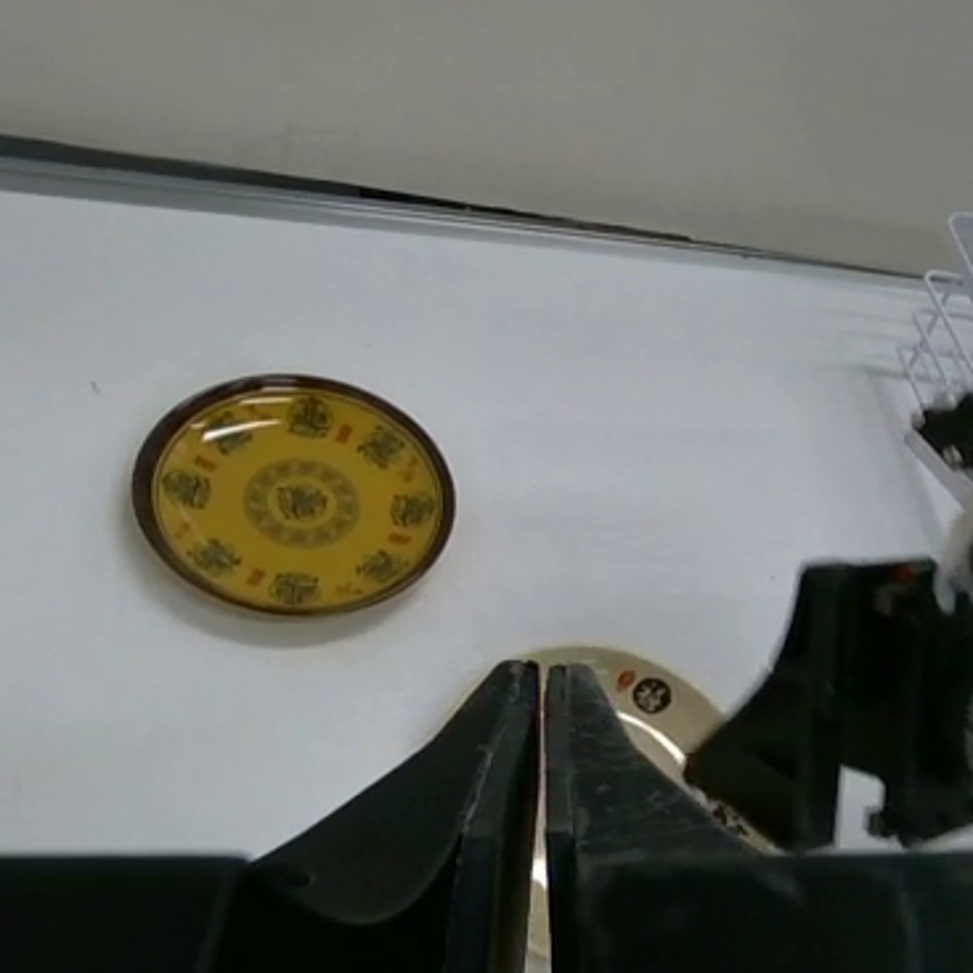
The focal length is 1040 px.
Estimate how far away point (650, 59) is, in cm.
64.2
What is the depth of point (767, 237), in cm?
76.8
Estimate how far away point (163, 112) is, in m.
0.61
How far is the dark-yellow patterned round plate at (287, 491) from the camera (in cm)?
46.7
